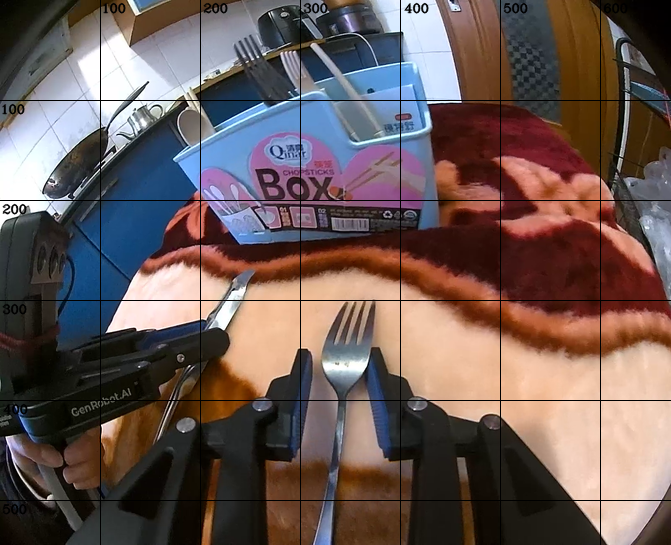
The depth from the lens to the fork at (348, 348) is 12 centimetres.
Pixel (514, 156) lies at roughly 18 centimetres from the camera.
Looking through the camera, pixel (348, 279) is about 16 centimetres away.
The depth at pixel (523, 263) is 12 centimetres.
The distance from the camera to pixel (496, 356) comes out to 10 centimetres.
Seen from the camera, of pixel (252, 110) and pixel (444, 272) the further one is pixel (252, 110).
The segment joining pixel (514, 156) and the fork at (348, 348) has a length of 24 centimetres.
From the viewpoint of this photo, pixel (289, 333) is 15 centimetres away.
